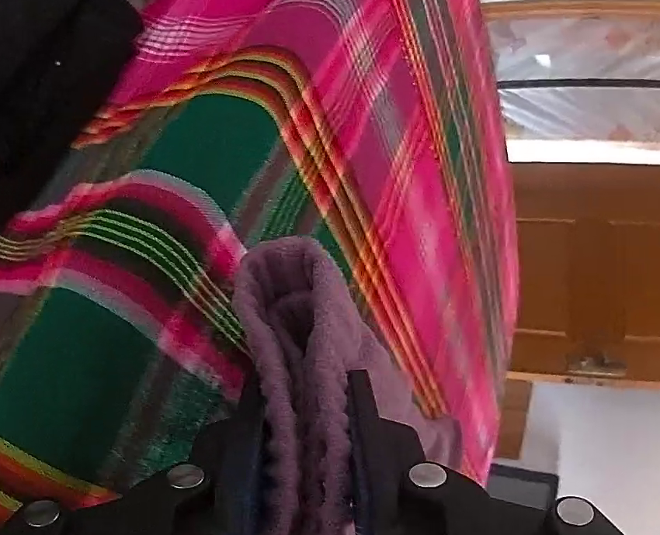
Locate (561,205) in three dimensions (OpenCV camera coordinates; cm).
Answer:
(91.9, -24.0, 172.7)

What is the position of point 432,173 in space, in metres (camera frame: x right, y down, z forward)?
(0.065, -0.060, 0.295)

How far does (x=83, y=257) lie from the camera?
107 millimetres

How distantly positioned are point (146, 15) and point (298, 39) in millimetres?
123

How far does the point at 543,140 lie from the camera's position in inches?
70.19

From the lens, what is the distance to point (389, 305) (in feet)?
0.80

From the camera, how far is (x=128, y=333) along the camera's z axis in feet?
0.34

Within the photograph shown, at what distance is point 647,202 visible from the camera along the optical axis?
5.198ft

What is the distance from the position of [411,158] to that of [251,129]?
0.473 ft

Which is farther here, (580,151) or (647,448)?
(580,151)

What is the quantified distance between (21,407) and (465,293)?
0.37m

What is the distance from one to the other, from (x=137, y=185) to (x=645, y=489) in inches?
66.61

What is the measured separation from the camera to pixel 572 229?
163.7 cm

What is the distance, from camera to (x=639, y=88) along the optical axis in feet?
4.55

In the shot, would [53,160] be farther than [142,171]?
Yes

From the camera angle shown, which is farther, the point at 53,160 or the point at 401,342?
the point at 401,342

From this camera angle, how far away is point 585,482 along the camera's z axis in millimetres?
1274

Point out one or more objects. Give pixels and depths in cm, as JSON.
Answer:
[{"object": "plaid bedspread", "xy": [175, 160], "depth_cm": 12.3}, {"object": "purple ribbed garment", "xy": [291, 470], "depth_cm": 9.4}]
